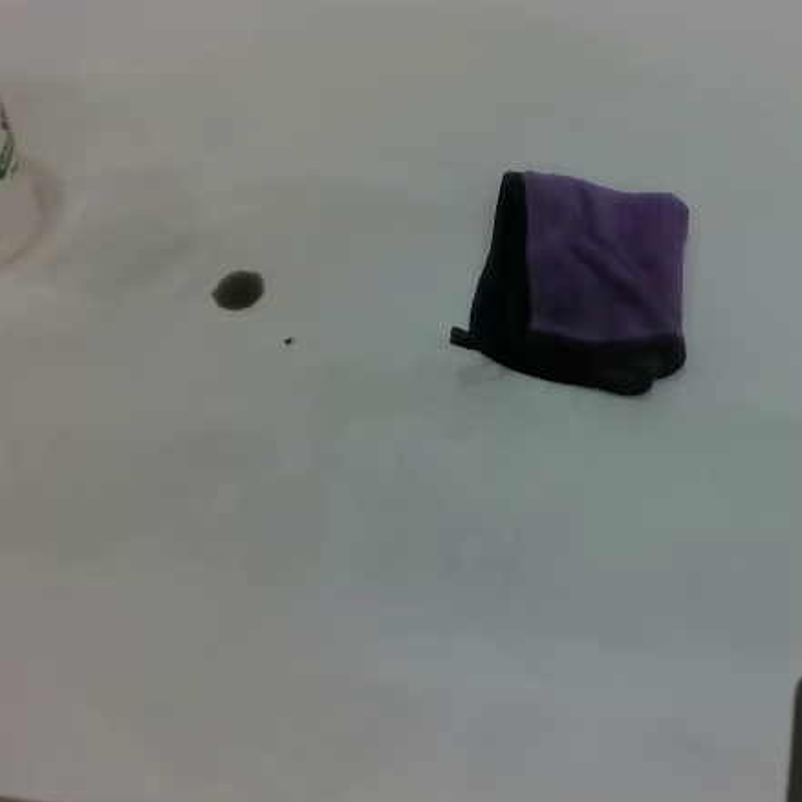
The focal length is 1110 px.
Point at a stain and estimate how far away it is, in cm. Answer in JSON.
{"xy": [238, 288], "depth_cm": 59.7}
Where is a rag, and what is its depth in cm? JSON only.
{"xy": [592, 284], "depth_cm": 58.5}
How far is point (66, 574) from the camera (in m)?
0.51
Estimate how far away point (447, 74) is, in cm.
68.3
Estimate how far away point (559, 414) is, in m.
0.56
